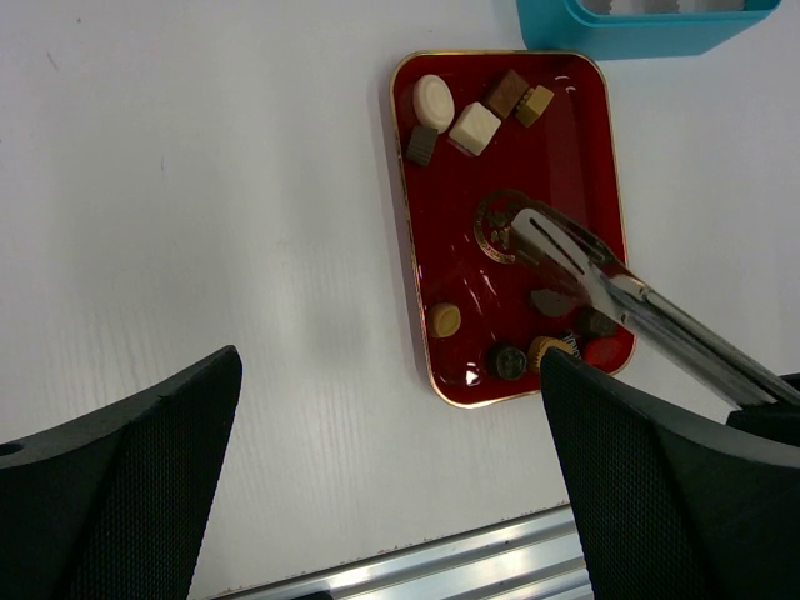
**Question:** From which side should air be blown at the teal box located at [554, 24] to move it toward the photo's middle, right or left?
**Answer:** Right.

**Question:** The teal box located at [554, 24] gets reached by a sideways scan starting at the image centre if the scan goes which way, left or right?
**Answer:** Right.

